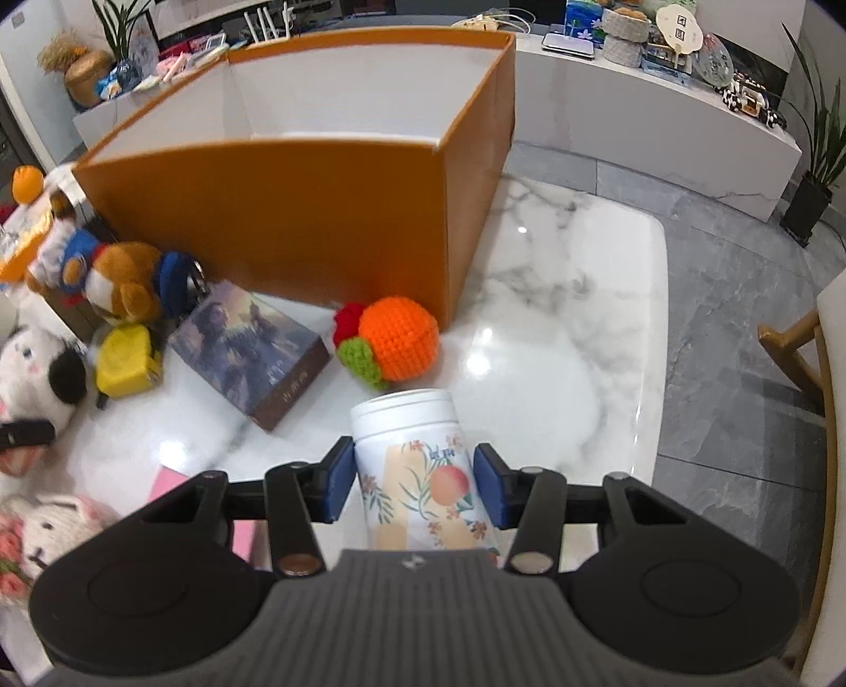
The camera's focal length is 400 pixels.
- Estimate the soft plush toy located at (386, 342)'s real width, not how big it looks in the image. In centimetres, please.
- Around 4.8 centimetres.
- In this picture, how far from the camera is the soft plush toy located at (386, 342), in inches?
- Around 7.1 inches.
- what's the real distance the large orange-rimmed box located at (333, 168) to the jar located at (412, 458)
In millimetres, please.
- Around 109 millimetres.
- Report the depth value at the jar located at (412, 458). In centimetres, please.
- Around 11.9 centimetres.
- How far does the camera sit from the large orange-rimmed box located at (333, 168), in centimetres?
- Around 13.7 centimetres.
